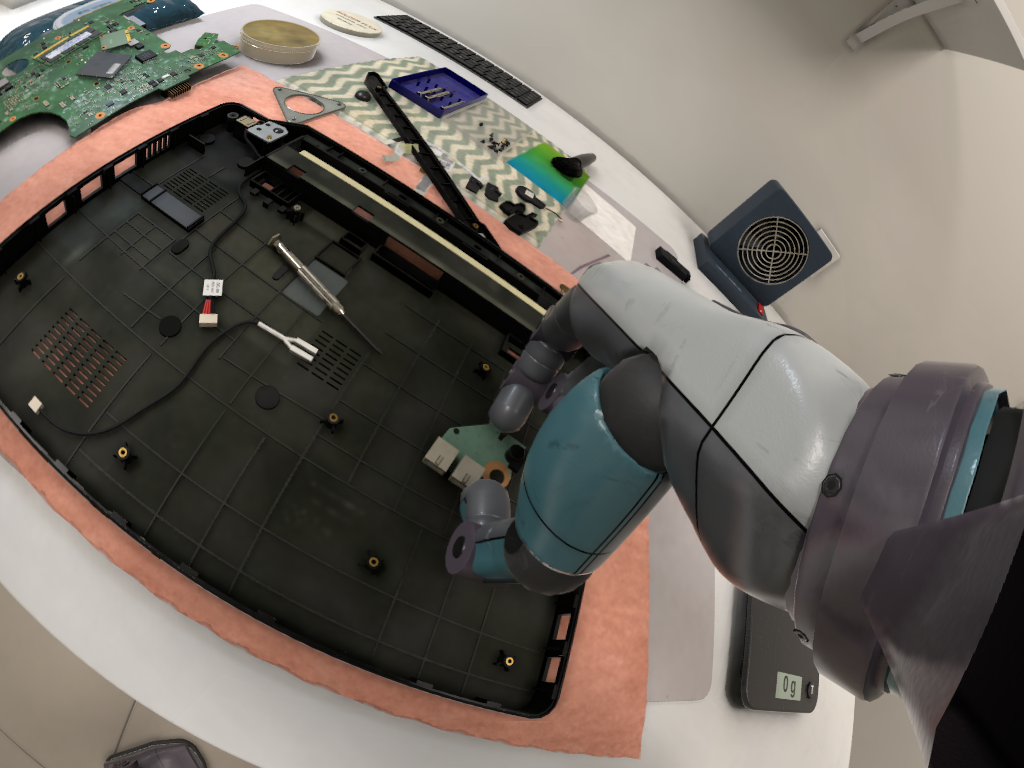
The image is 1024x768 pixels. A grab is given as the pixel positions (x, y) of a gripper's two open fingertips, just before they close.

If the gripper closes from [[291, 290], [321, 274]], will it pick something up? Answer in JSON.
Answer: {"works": true}

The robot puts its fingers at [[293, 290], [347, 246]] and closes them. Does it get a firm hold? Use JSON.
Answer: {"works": false, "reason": "blocked"}

